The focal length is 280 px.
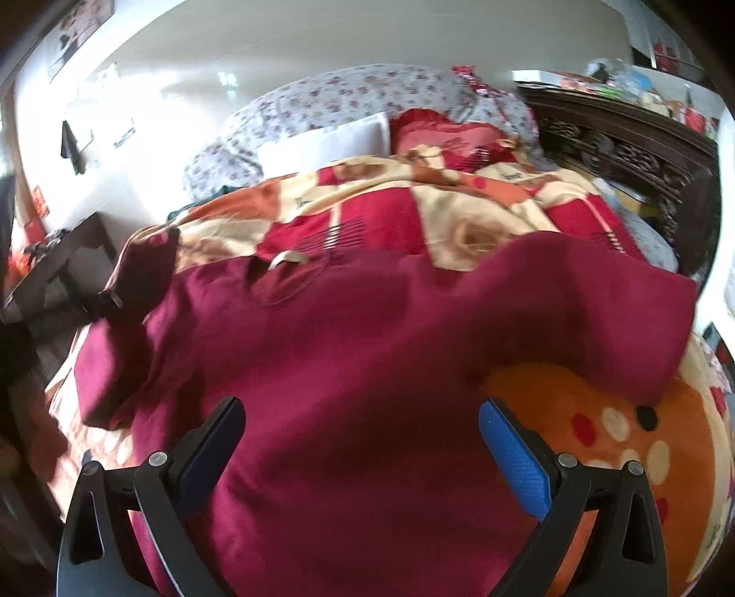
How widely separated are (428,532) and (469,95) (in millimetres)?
1086

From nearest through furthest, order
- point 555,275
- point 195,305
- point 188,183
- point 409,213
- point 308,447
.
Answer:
point 308,447
point 555,275
point 195,305
point 409,213
point 188,183

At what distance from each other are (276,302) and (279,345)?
53mm

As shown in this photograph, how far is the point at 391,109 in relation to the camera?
70.8 cm

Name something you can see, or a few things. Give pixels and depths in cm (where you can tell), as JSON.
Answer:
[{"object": "dark side table", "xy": [60, 267]}, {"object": "patterned blanket", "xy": [611, 441]}, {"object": "dark red shirt", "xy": [368, 349], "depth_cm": 19.9}]

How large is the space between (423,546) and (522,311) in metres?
0.171

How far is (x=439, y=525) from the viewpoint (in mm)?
125

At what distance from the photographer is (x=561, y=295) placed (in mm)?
195

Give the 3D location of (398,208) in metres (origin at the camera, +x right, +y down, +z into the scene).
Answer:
(0.052, -0.154, 0.378)

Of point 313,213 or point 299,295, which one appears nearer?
point 299,295

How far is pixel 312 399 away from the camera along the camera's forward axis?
18.9 centimetres

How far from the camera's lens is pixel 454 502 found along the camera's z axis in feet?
0.441

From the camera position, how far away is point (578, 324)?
0.193 metres

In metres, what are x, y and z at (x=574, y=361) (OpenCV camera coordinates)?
(0.188, 0.040, 0.196)

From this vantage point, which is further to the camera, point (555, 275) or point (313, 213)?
point (313, 213)

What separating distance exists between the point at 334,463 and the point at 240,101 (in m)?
1.332

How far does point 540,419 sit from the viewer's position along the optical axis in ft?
0.567

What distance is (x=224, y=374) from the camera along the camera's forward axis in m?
0.226
